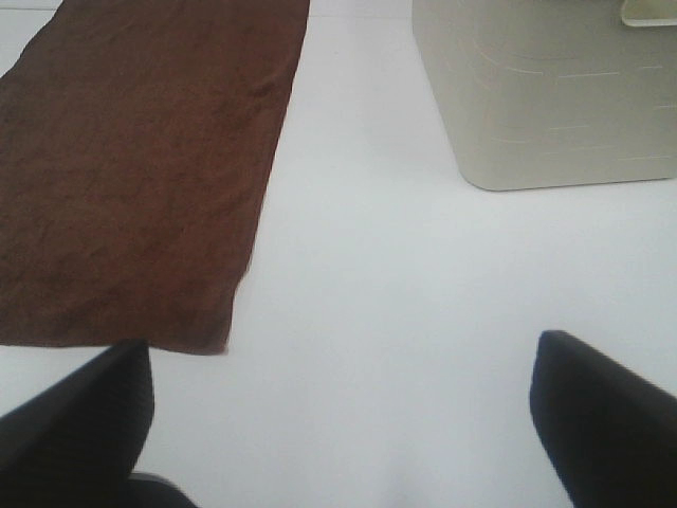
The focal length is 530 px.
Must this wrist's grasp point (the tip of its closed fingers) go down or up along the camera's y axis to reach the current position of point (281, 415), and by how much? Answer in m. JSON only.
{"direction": "down", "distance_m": 0.087}

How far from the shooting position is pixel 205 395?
0.360 m

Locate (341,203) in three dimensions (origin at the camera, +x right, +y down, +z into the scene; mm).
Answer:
(2, -29, 471)

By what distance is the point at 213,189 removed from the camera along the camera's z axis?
482 mm

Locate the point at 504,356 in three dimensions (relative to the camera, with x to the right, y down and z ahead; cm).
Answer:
(11.7, 8.5, 37.7)

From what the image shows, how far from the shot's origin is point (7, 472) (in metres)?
0.070

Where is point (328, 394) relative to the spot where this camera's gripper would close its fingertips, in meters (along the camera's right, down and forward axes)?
(-0.007, 0.076, 0.240)

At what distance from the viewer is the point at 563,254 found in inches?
17.06

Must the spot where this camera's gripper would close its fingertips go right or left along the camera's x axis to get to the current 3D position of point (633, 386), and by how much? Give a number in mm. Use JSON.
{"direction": "right", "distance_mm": 50}

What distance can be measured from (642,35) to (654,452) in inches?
13.86

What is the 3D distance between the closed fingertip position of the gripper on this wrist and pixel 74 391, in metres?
0.054

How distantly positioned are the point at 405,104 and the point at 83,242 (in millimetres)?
340

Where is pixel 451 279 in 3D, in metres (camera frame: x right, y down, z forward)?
(0.089, 0.035, 0.418)

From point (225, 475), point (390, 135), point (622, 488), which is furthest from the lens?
point (390, 135)

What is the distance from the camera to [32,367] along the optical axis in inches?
14.71

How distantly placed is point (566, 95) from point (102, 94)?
1.506ft

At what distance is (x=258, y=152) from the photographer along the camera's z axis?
0.515 meters

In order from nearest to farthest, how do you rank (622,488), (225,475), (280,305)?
(622,488) → (225,475) → (280,305)

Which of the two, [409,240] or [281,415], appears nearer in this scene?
[281,415]

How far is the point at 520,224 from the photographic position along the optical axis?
45.4 centimetres

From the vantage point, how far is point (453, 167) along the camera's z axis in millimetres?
499

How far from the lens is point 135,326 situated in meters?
0.390

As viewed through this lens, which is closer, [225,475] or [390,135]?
[225,475]

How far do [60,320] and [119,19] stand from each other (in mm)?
438

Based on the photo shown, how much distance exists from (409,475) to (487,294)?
0.487ft

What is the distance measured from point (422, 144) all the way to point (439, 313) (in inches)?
7.61
